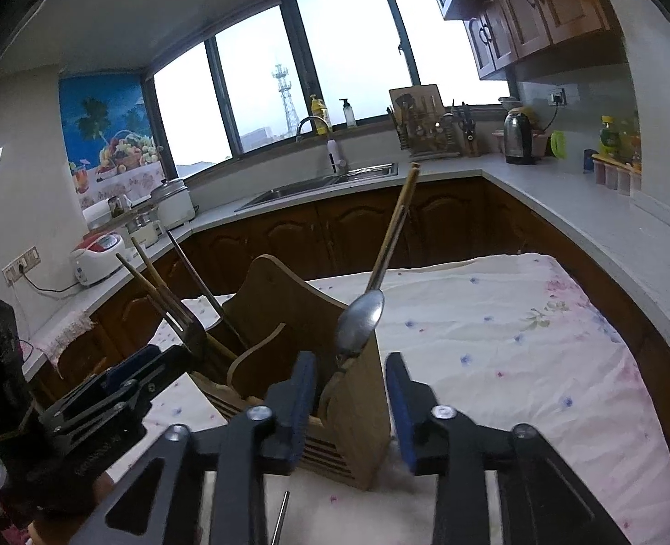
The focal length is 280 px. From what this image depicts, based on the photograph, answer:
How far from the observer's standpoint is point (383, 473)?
184mm

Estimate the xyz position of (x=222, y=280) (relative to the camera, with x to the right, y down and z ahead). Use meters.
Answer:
(-0.577, 0.037, 1.356)

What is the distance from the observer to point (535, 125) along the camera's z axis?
3.172 ft

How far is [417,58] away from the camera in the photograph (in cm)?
121.0

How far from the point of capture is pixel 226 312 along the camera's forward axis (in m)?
0.222

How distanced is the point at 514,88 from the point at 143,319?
2227 mm

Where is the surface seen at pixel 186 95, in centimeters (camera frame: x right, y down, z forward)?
(-108.9, -130.2, 154.3)

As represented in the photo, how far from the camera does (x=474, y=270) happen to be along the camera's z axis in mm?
388

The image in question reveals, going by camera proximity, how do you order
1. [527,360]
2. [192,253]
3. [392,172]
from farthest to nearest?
1. [192,253]
2. [392,172]
3. [527,360]

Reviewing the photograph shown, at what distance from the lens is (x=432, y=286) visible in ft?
1.279

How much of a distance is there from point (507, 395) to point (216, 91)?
209.9 cm

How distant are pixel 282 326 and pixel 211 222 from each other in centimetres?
121.8

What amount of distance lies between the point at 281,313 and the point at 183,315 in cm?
7.3

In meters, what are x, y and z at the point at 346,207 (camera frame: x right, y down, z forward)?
(0.044, -0.252, 1.074)

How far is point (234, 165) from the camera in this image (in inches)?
64.45

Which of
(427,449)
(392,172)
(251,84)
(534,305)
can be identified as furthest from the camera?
(251,84)

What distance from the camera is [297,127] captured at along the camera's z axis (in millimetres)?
1546

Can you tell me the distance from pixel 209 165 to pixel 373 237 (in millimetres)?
1403

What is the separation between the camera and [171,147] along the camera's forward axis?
175.1cm

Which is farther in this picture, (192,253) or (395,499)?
(192,253)

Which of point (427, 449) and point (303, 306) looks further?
point (303, 306)

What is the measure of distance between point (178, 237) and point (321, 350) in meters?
1.276

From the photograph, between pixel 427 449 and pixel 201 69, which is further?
pixel 201 69
